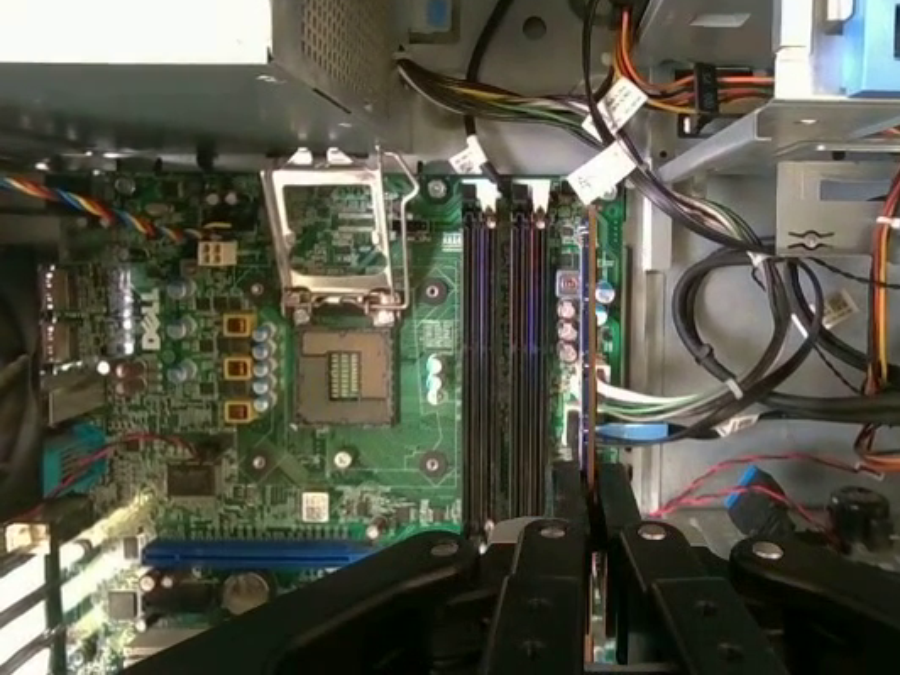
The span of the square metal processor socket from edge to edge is 1.6 inches.
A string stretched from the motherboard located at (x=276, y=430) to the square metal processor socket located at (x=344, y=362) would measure 1.7 inches.
